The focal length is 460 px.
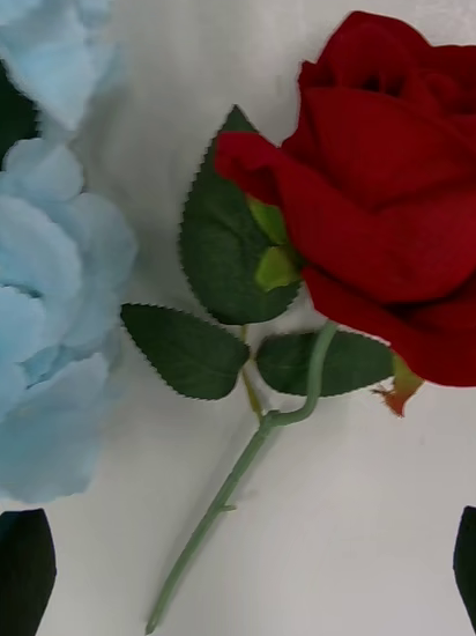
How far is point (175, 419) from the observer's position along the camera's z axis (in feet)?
0.689

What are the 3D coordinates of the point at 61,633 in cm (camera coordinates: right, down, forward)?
(-12.0, 21.5, 31.8)

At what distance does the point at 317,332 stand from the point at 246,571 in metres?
0.157

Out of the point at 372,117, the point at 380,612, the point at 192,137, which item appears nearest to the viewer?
the point at 372,117

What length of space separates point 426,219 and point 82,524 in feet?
0.795

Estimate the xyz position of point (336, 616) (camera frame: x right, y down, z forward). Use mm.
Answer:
(55, 167, 257)

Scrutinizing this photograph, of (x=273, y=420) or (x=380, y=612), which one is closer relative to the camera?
(x=273, y=420)

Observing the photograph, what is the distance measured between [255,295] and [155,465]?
0.114m

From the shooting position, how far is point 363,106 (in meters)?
0.115

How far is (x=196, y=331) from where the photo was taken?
166mm

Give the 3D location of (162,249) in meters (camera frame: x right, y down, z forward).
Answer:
(-0.029, -0.026, 0.172)

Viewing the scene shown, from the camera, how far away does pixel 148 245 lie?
0.172 m

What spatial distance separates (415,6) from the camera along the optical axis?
0.403 ft

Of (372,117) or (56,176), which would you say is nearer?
(372,117)

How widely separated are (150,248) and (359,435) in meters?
0.117

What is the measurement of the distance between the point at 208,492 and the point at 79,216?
5.93 inches

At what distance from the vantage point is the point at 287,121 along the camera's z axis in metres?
0.143

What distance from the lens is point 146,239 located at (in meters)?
0.171

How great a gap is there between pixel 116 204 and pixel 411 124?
105 mm

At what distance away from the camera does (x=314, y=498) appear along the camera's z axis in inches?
8.58

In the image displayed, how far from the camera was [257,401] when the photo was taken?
19.7 centimetres

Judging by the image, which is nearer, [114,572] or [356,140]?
[356,140]

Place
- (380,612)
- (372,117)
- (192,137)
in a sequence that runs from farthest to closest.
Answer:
(380,612), (192,137), (372,117)
